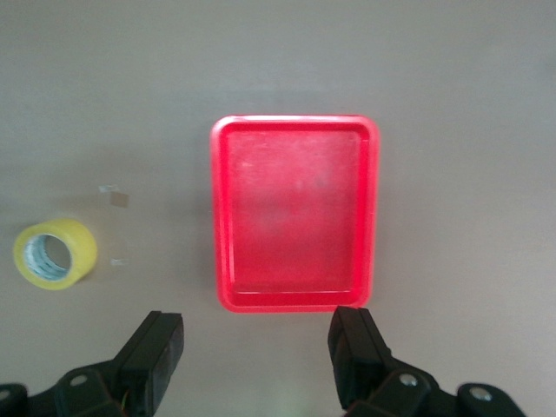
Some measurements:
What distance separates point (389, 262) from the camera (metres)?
about 0.604 m
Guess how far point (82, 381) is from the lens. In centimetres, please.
about 13.2 cm
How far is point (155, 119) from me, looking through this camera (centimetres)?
about 54.6 cm
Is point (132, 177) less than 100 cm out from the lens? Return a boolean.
true
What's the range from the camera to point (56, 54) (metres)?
about 0.523 m
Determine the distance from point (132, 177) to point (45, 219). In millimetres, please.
about 174 mm
